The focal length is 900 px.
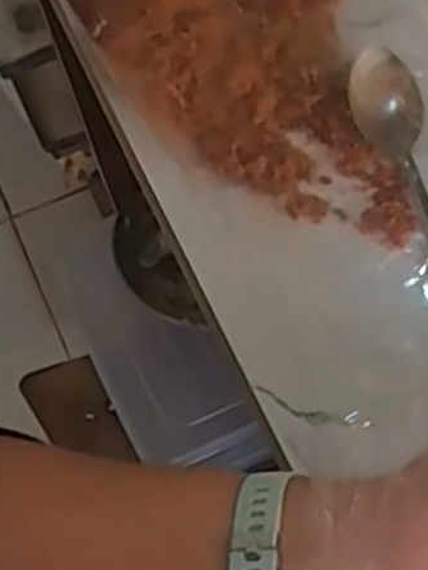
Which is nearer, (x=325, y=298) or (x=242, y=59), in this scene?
(x=325, y=298)

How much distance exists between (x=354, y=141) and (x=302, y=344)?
0.121 m

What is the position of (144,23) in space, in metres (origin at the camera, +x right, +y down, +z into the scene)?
(-0.035, -0.135, 0.488)

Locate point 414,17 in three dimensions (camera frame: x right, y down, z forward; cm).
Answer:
(10.9, -14.5, 49.6)

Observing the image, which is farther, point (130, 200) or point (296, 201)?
point (130, 200)

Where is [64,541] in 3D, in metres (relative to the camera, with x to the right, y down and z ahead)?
(-0.046, 0.079, 0.277)

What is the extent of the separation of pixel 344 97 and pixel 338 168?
0.129 ft

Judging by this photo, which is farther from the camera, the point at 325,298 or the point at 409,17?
the point at 409,17

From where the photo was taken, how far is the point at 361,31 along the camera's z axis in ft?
1.704

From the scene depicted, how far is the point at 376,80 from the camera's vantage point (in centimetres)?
47.8

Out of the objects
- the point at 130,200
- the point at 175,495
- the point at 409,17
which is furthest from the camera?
the point at 130,200

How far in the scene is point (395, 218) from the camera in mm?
472

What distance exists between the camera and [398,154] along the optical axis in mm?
483

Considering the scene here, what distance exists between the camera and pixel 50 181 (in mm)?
1464

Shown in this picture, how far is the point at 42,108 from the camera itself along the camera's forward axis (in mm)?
837

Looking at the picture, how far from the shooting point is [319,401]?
0.425 m

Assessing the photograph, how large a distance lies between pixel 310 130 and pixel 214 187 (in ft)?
0.209

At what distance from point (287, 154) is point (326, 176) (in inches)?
0.94

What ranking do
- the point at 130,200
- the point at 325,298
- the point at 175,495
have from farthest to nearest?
the point at 130,200 > the point at 325,298 > the point at 175,495

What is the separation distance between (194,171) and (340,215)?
3.17 inches

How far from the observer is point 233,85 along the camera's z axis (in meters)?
0.510

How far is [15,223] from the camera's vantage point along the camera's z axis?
1.511 metres

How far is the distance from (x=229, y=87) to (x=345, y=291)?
0.139 metres
